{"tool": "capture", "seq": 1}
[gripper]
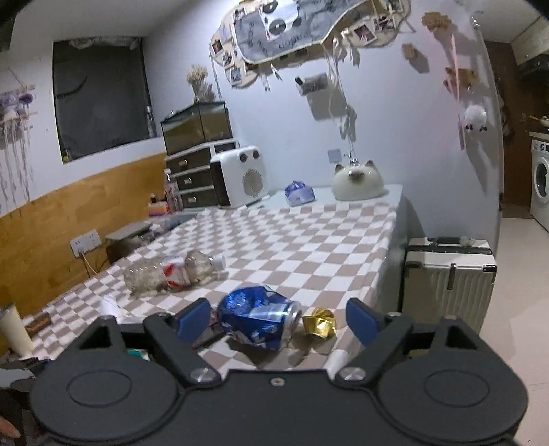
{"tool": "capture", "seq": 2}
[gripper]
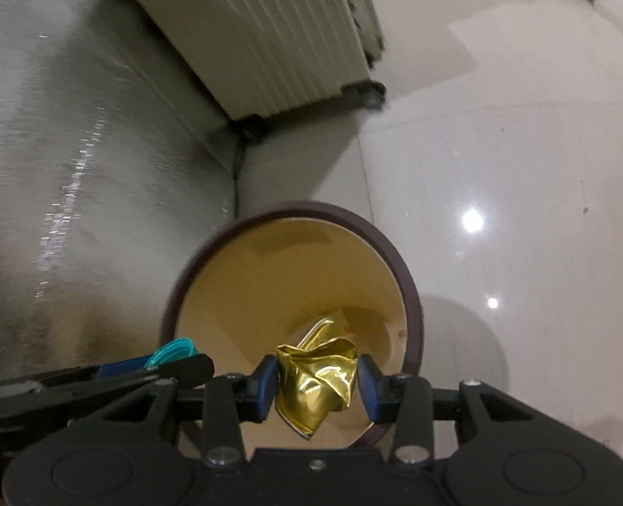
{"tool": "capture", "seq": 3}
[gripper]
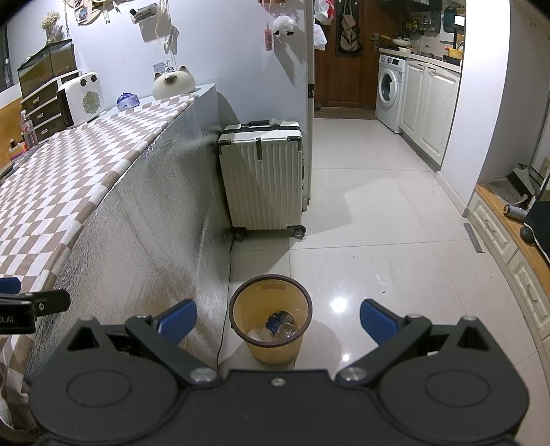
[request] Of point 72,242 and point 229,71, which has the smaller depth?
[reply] point 72,242
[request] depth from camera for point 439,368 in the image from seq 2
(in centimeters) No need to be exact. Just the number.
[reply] 42
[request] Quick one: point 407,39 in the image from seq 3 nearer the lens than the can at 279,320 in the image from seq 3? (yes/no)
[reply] no
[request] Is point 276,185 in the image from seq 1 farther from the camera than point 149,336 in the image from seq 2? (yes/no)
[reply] yes
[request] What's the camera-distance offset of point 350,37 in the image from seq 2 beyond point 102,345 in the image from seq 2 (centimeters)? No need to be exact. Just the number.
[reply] 23
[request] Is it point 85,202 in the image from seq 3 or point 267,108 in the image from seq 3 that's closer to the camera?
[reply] point 85,202 in the image from seq 3
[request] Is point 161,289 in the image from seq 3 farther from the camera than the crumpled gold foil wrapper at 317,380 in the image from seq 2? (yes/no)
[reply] yes
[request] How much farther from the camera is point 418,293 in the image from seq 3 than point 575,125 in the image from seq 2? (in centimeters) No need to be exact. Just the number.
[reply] 53
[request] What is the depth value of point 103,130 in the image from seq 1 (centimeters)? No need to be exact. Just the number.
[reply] 111
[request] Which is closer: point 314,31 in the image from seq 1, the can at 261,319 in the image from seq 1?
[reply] can at 261,319 in the image from seq 1
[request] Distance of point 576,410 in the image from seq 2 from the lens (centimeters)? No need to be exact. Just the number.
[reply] 31
